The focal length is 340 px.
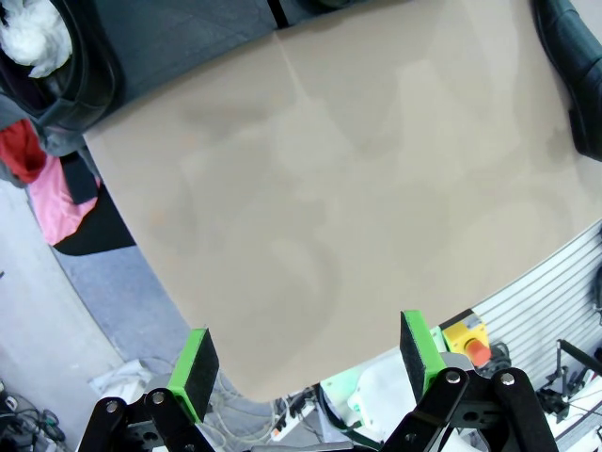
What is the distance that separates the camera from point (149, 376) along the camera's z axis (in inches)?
57.24

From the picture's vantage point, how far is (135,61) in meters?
0.23

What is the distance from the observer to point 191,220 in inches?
13.73

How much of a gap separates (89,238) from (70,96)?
2.553ft

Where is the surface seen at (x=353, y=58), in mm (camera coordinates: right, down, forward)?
(52, -178, 318)

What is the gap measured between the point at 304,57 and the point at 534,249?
39.6cm

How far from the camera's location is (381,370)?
0.57 meters

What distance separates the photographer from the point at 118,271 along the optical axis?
131.1 cm

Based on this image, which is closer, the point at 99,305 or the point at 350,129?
the point at 350,129

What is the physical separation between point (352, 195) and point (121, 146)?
252mm

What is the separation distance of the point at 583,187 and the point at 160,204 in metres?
0.58

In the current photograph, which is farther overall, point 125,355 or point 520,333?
point 125,355

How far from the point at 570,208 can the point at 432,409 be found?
19.37 inches

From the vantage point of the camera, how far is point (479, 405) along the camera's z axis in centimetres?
8.1

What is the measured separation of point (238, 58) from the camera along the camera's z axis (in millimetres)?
306

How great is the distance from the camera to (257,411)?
155.7 centimetres

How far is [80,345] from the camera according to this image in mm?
1412

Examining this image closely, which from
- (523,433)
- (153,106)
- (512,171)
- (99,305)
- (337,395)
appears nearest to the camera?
(523,433)

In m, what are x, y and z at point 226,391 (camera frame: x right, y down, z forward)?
(-0.372, 0.774, 1.509)

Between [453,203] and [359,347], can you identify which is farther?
[359,347]

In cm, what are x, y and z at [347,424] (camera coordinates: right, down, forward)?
(9.0, 38.8, 61.1)

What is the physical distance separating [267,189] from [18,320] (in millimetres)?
1895

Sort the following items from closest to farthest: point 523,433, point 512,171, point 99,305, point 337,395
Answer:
point 523,433, point 512,171, point 337,395, point 99,305
